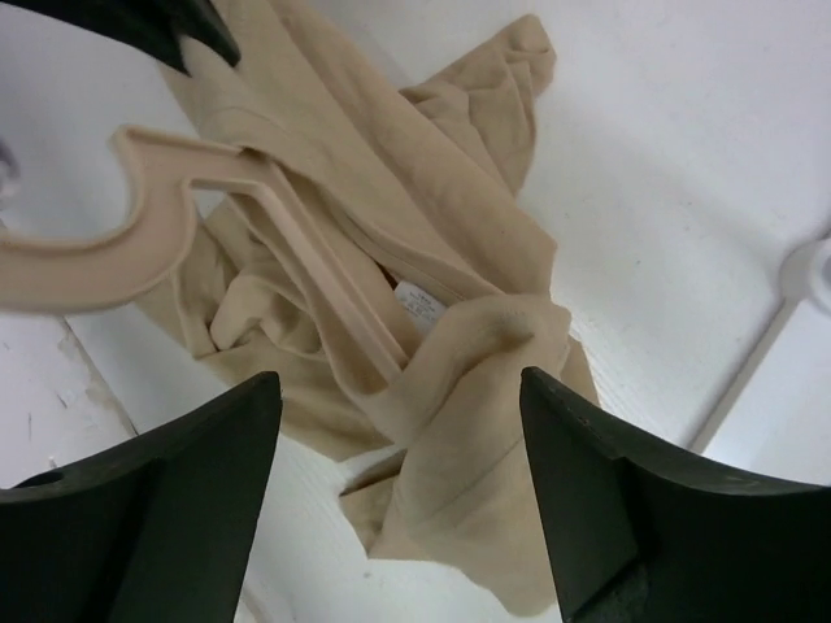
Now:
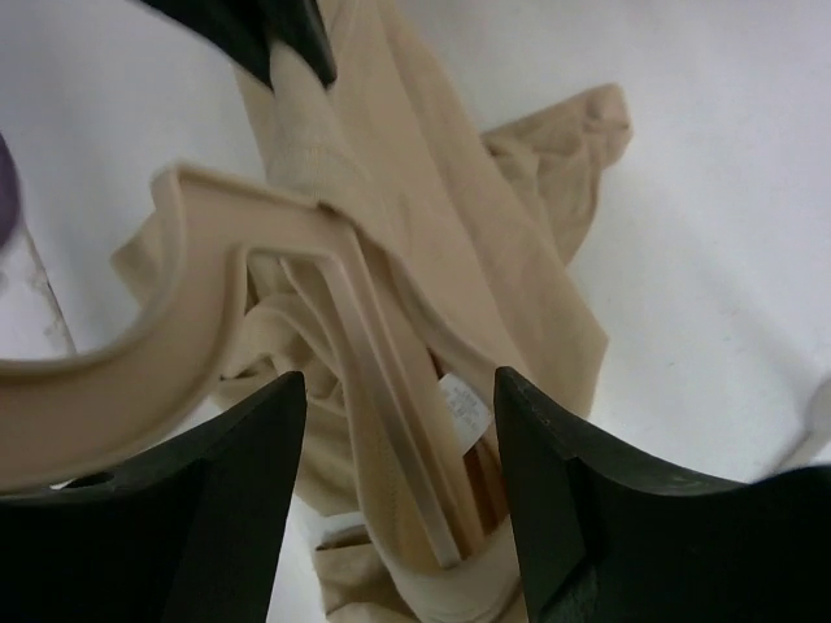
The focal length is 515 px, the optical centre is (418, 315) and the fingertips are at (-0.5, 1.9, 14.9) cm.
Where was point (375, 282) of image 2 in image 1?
[308, 207]
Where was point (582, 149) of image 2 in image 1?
[508, 79]
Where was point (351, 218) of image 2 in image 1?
[270, 155]
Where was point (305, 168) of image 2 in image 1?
[227, 124]
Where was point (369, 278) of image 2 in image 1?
[300, 202]
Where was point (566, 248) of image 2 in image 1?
[513, 174]
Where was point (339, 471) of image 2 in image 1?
[344, 418]
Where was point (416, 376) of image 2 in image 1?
[369, 286]
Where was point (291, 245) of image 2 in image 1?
[224, 178]
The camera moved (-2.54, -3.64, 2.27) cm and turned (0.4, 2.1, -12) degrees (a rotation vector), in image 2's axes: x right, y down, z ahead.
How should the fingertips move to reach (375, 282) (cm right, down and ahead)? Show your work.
Match in image 1: (308, 207)
Lens distortion: small
Without the rotation = (308, 207) rotated by (-0.4, -2.1, 12) degrees = (313, 187)
Disparity in y = 187 - 282 = -95 px
Pixels from centre = 187 - 315 = -128 px
Depth = (focal length * move down - pixels from centre * move ahead) / disparity = (515 * (-3.64) - (-128) * 2.27) / (-95) = (-1874.6 - (-290.56)) / (-95) = -1584.04 / (-95) = 16.7 cm
Right of the camera = (x - centre x) * depth / focal length = (375 - 418) * 16.7 / 515 = -1.4 cm
Down from the camera = (y - centre y) * depth / focal length = (282 - 315) * 16.7 / 515 = -1.1 cm
Offset = (right, down, depth) - fingertips = (-1.4, -1.1, 16.7) - (-0.5, 1.9, 14.9) = (-0.9, -3.0, 1.8) cm
Would the fingertips close on that exact spot? no
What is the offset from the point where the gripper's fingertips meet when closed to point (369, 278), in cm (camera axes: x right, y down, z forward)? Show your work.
Match in image 1: (300, 202)
Lens distortion: small
Without the rotation = (300, 202) rotated by (-0.4, -2.1, 12) degrees = (306, 181)
Disparity in y = 181 - 278 = -97 px
Pixels from centre = 181 - 315 = -134 px
Depth = (focal length * move down - pixels from centre * move ahead) / disparity = (515 * (-3.64) - (-134) * 2.27) / (-97) = (-1874.6 - (-304.18)) / (-97) = -1570.42 / (-97) = 16.2 cm
Right of the camera = (x - centre x) * depth / focal length = (369 - 418) * 16.2 / 515 = -1.5 cm
Down from the camera = (y - centre y) * depth / focal length = (278 - 315) * 16.2 / 515 = -1.2 cm
Offset = (right, down, depth) - fingertips = (-1.5, -1.2, 16.2) - (-0.5, 1.9, 14.9) = (-1.0, -3.1, 1.3) cm
Would the fingertips close on that exact spot? no
